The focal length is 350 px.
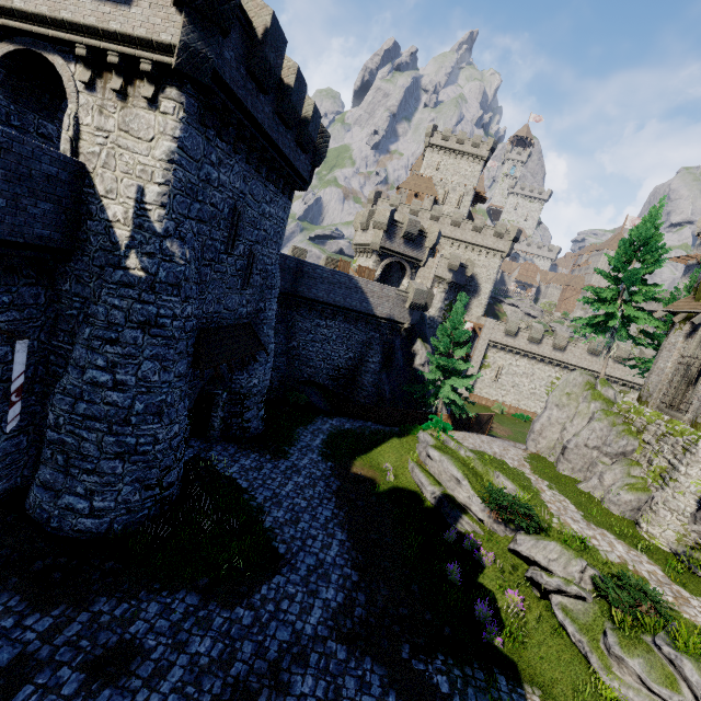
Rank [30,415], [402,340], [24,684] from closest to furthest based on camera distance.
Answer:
[24,684] < [30,415] < [402,340]

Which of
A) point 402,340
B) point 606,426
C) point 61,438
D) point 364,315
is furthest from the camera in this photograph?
point 402,340

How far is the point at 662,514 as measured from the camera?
15.6 m

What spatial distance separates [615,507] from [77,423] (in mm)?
23063

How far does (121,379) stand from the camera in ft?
35.0

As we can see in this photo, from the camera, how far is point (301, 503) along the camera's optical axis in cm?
1535

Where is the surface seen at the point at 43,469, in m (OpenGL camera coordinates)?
(-9.84, -3.81, -11.23)

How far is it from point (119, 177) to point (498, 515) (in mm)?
18562

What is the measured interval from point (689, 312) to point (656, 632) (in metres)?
16.3

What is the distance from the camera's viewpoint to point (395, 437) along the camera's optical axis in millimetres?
23109

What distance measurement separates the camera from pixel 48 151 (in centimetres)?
935

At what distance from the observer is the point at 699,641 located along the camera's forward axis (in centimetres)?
989

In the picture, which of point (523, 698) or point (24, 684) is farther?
point (523, 698)

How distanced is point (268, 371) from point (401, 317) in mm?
13607

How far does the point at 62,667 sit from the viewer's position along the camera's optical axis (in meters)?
7.75

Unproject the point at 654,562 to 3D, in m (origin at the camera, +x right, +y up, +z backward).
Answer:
(12.11, -8.44, -13.96)

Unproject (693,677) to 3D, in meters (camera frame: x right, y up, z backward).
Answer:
(8.68, -8.26, -8.86)

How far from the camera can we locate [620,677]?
980 cm

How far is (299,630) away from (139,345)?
31.4ft

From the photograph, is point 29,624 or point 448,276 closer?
point 29,624

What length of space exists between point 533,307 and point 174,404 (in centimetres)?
8343

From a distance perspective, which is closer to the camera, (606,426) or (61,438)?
(61,438)

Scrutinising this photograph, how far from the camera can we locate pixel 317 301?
1059 inches
